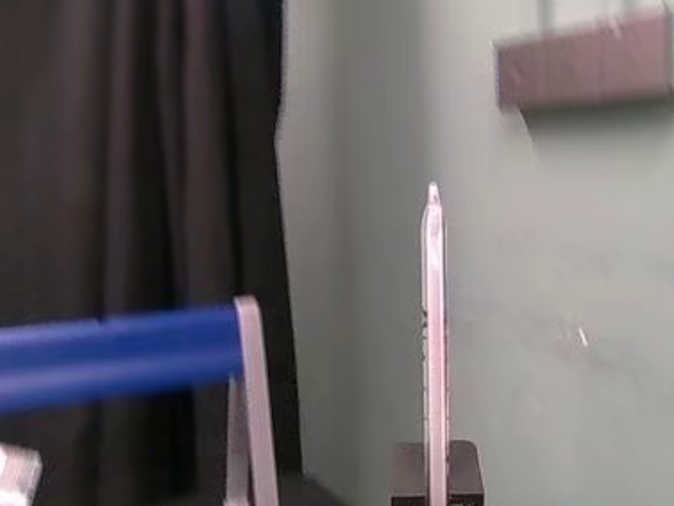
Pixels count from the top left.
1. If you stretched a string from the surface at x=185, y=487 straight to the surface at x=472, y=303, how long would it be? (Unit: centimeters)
Approx. 60.3 cm.
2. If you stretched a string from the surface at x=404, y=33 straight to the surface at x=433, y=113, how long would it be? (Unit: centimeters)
Approx. 15.6 cm.
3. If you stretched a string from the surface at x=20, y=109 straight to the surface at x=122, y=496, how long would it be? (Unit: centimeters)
Approx. 67.9 cm.
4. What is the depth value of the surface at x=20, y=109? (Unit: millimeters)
Approx. 1249 mm.
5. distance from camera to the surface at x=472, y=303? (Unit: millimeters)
Approx. 1049 mm.
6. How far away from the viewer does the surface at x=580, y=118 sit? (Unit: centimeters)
Approx. 82.9 cm.
